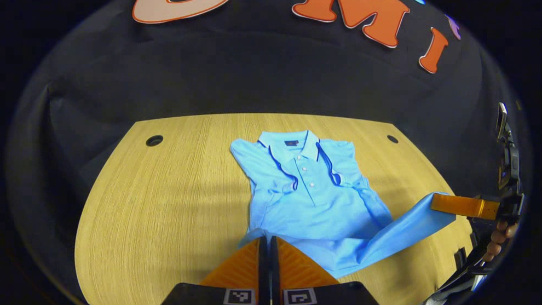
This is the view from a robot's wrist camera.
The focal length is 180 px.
Q1. Next, the distance between the light blue polo shirt at pixel 309,197 and the wooden table at pixel 159,208. [inches] No need to be exact. Format: JSON
A1. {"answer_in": 12}

Q2. What depth does the camera see the spot at pixel 269,196 at? [inches] No need to be exact. Format: JSON
A2. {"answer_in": 12}

Q3. I want to know how far the light blue polo shirt at pixel 309,197 is from the camera. [inches] No need to be exact. Format: JSON
A3. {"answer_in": 13}

Q4. Checking: how far is the spot at pixel 269,196 from the spot at pixel 254,116? [inches] No need to be exact. Format: JSON
A4. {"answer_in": 14}

Q5. I'm trying to tell which is farther from the camera, the spot at pixel 280,122 or the wooden table at pixel 159,208. Format: JSON
A5. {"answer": "spot at pixel 280,122"}

Q6. Quick one: depth of the spot at pixel 341,195? [inches] No need to be exact. Format: JSON
A6. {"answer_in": 13}

